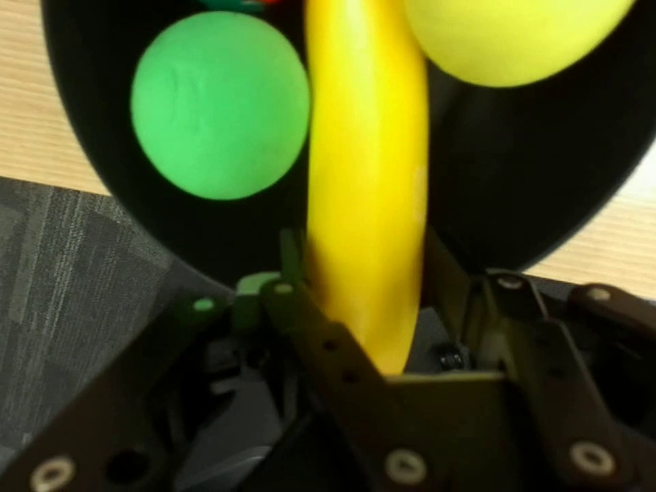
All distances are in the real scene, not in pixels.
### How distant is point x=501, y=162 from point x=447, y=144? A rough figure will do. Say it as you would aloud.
One inch.

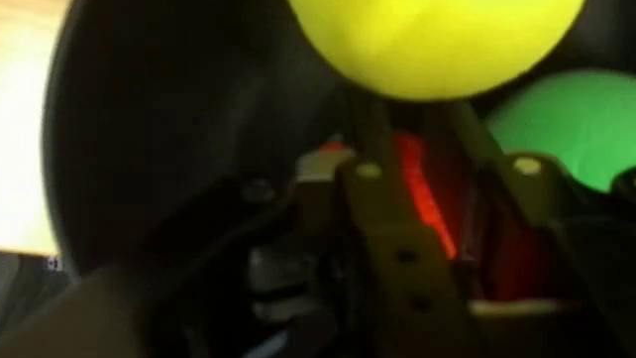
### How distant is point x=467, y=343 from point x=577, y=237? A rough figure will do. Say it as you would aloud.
One inch.

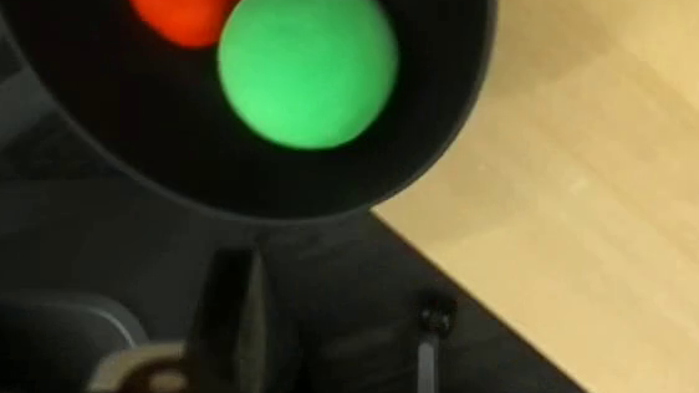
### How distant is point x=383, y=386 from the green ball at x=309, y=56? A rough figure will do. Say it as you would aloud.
Fifty-two inches.

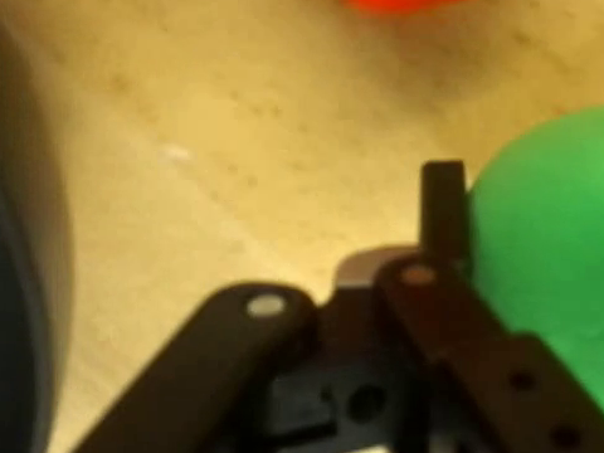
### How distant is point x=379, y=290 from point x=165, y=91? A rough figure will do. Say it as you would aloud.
Three inches.

